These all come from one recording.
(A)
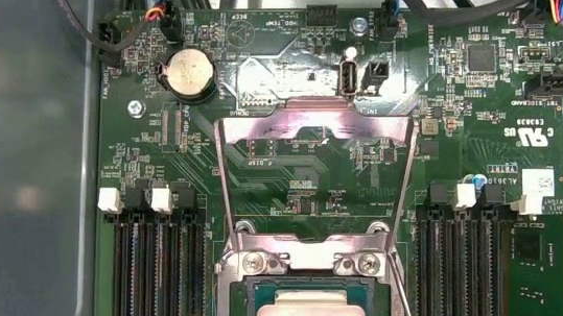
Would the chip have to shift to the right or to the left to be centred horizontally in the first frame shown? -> left
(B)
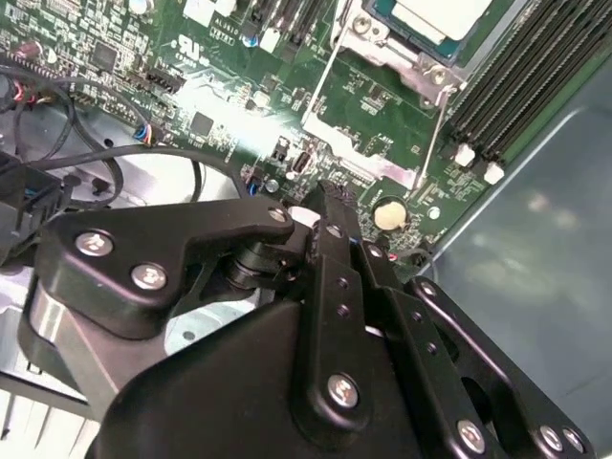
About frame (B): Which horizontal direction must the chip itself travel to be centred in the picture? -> right
